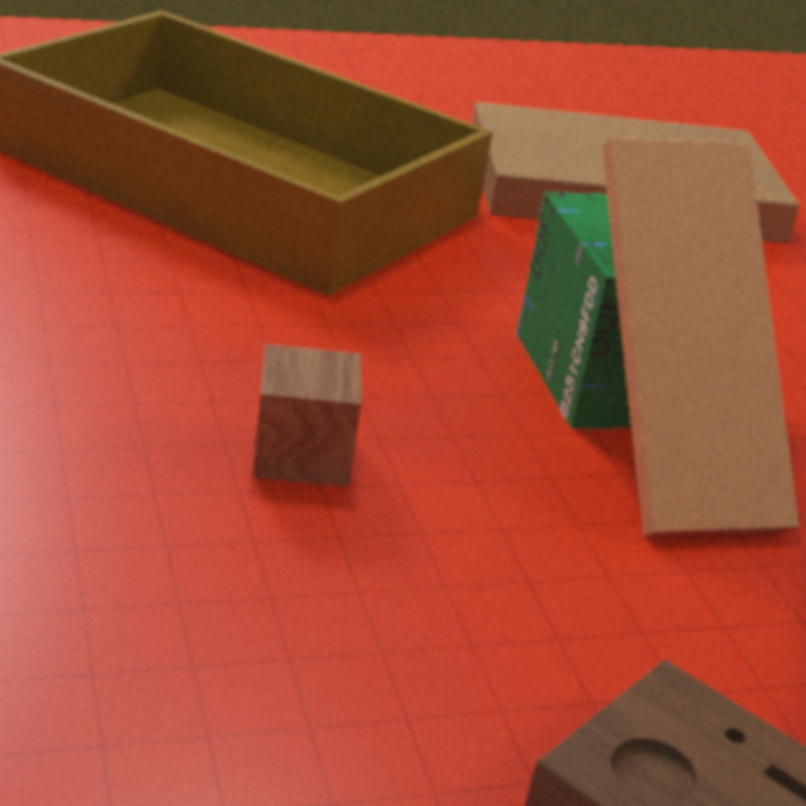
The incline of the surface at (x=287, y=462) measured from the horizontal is 90 degrees.
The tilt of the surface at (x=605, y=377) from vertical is 0 degrees.
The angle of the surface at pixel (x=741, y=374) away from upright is 46 degrees.
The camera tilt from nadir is 59 degrees.
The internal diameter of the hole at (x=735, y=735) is 7 mm.
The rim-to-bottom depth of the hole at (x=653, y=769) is 4 mm.
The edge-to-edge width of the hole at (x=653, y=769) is 26 mm.
